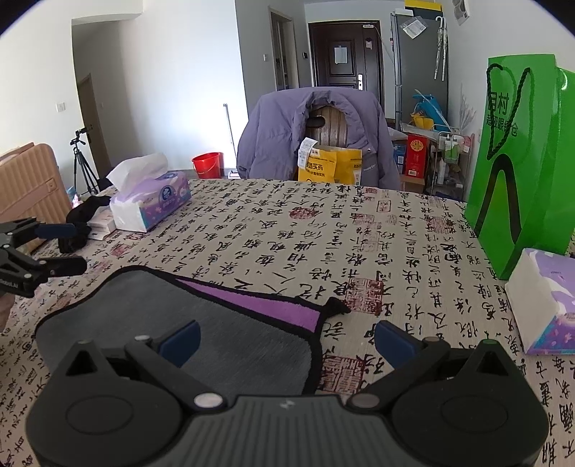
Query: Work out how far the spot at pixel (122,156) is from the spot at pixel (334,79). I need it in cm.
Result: Straight line: 371.4 centimeters.
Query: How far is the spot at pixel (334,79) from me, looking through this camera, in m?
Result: Around 3.805 meters.
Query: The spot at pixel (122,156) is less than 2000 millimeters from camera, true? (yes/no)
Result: no
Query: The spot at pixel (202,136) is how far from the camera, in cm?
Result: It's about 281.4 centimeters away.
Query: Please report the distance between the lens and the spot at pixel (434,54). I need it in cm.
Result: About 179.1 centimeters from the camera.
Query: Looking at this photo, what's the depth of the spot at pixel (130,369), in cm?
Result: Maybe 7.3 centimeters.
